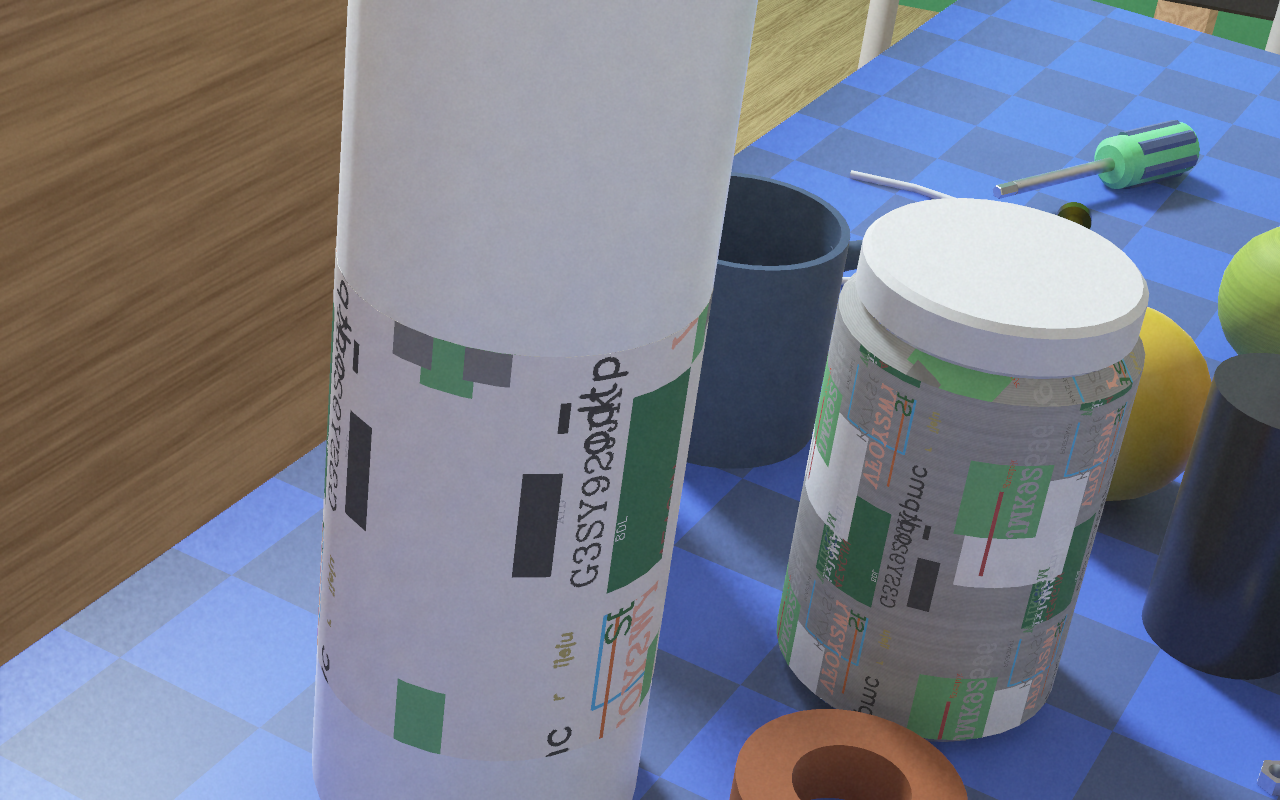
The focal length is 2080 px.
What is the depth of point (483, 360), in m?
0.449
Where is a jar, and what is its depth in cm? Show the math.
Location: (960, 464)
Edges: (881, 717), (1026, 207)
Size in pixels = √((1026 - 881)² + (717 - 207)²) = 530 px
Actual size ≈ 14.9 cm
Depth = focal length · actual size / size in pixels = 2080 · 14.9 / 530 = 58.5 cm
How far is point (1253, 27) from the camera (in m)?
3.735
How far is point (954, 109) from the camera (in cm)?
100.0
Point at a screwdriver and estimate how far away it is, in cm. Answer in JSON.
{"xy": [1125, 160], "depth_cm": 92.7}
